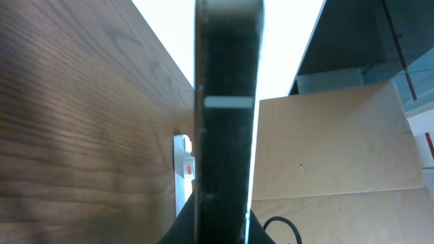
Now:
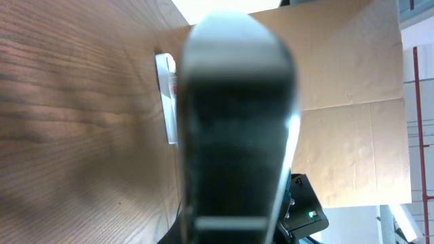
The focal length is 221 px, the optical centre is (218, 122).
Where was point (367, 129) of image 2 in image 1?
[393, 221]
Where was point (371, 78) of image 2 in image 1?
[387, 164]
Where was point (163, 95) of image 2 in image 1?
[177, 174]
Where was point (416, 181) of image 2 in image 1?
out of view
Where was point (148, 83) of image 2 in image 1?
[164, 163]
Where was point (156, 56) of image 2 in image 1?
[175, 137]
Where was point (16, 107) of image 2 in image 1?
[44, 188]
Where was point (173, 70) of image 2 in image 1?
[188, 150]
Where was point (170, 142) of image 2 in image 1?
hidden
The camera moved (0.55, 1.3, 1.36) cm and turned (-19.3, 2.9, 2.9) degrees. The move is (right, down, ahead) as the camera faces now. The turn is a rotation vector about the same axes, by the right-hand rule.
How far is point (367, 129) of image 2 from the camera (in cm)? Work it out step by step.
Same point in image 1: (393, 221)
Lens distortion: small
Corrected for the turn = (393, 221) rotated by (19.3, -2.9, -2.9) degrees = (366, 131)
Disparity in y = 131 − 129 = 2 px, too small to triangulate
Estimated depth ≈ 85.4 cm
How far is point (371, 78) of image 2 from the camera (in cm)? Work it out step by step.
Same point in image 1: (387, 164)
Lens distortion: small
Corrected for the turn = (387, 164) rotated by (19.3, -2.9, -2.9) degrees = (370, 81)
Disparity in y = 81 − 78 = 3 px, too small to triangulate
Estimated depth ≈ 82.5 cm
